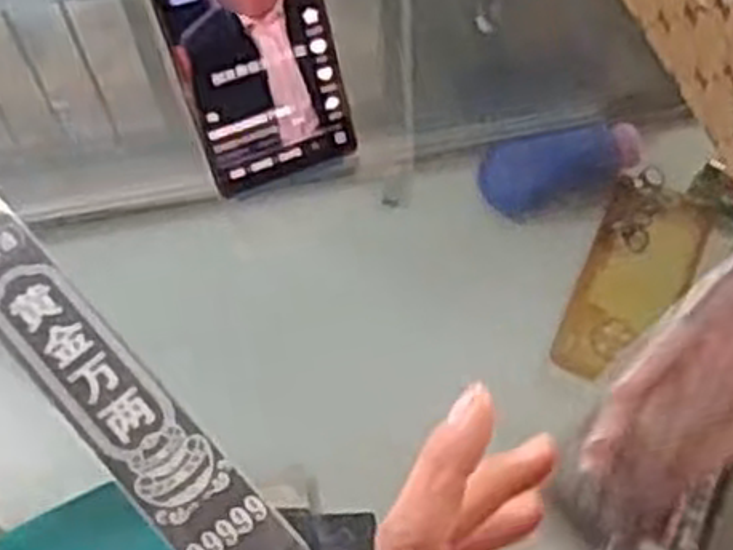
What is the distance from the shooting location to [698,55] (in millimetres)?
549

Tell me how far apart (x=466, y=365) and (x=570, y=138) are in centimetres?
18.2

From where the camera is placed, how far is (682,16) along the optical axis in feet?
1.812

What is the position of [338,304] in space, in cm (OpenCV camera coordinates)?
(-2.0, 2.3, 84.8)

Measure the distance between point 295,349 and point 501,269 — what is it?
165 millimetres

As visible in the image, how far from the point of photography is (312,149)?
0.569m

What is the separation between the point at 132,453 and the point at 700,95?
0.320 meters

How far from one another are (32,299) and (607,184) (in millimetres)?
439

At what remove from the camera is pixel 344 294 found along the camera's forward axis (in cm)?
84.6

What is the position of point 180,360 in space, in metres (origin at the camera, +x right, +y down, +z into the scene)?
(-0.137, 0.064, 0.849)

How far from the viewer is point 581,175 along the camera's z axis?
80.7 cm

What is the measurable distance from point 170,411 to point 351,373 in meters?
0.382

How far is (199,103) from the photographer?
0.534 m

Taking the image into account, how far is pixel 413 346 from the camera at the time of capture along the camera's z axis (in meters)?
0.852

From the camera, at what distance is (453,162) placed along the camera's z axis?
32.08 inches

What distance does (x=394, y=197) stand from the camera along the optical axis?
82.2cm

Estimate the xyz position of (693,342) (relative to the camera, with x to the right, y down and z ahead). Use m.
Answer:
(0.094, 0.020, 0.324)
